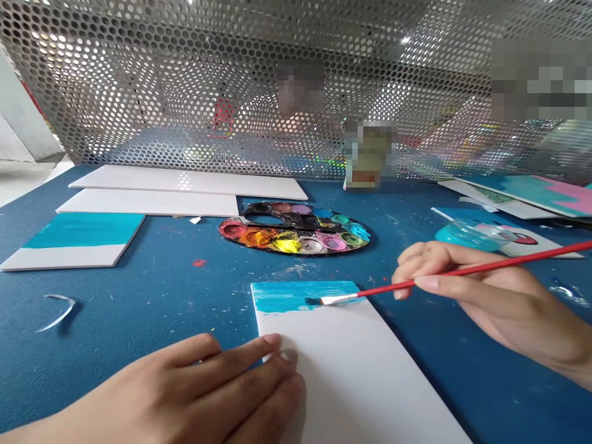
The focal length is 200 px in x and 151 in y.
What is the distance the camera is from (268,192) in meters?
0.377

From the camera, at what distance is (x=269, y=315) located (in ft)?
0.545

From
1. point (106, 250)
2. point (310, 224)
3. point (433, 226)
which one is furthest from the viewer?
point (433, 226)

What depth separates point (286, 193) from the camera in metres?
0.391

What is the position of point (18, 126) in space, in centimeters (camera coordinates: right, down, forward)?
(-240.2, -111.7, 127.0)

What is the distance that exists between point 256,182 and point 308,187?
12.1 centimetres

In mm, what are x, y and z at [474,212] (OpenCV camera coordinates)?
(364, -26, 518)

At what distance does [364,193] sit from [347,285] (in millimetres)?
346

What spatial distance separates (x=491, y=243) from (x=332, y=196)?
0.241 meters

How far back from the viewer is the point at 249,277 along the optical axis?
0.201 m

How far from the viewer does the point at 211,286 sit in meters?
0.178

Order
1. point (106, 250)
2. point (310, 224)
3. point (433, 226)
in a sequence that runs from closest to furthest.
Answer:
point (106, 250), point (310, 224), point (433, 226)

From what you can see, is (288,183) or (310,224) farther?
(288,183)

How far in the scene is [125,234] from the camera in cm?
19.8

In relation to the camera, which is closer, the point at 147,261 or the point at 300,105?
the point at 147,261

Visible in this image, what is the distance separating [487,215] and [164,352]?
62.0 cm

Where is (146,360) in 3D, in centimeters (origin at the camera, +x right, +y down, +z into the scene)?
(-7.3, 9.1, 8.4)

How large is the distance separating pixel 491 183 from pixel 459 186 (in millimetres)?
86

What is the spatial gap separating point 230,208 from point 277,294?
18.7 centimetres

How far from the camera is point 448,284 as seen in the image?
15.5cm

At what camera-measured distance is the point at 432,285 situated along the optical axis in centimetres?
16.3

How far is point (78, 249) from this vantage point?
0.162 m
